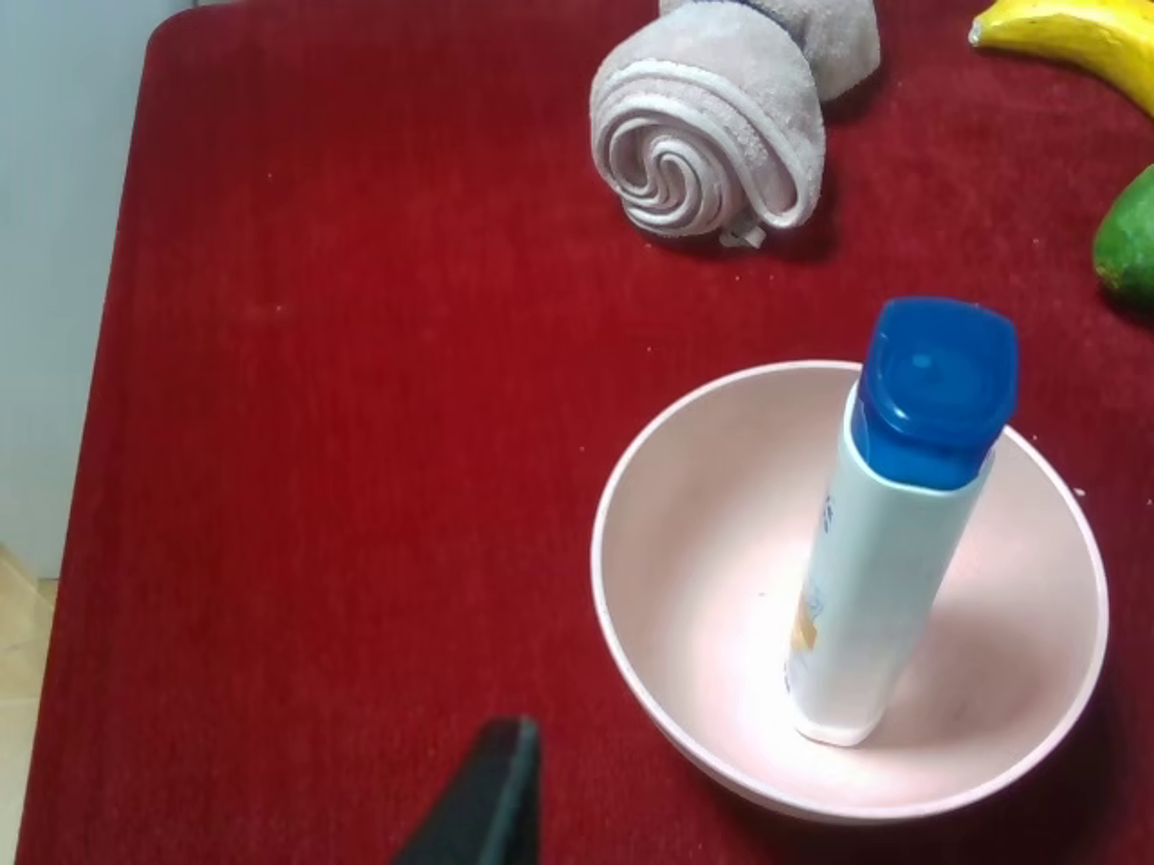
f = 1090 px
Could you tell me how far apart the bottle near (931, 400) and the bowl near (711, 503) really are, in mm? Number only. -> 149
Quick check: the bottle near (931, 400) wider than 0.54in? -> yes
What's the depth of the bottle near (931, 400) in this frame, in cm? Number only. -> 22.7
